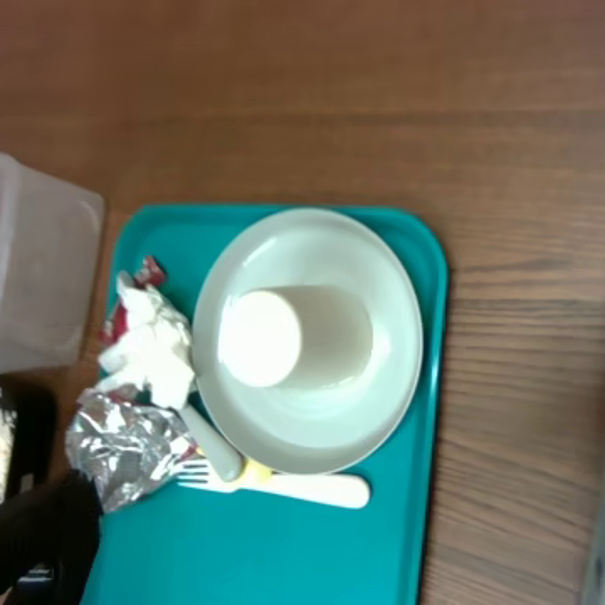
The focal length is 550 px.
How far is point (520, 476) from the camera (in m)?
0.335
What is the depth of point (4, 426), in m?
0.547
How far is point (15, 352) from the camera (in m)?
0.447
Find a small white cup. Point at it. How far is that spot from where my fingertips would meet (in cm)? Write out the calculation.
Where the fingertips would meet: pixel (351, 500), depth ≈ 9.5 cm
Small white cup: pixel (296, 328), depth ≈ 30.8 cm
Forward = object depth - fingertip depth = 30.8 - 9.5 = 21.3 cm
Right of the fingertips ≈ -3.2 cm
Down from the fingertips ≈ -1.9 cm
Distance = √(forward² + right² + down²) = √(21.3² + (-3.2)² + (-1.9)²) = 21.6 cm
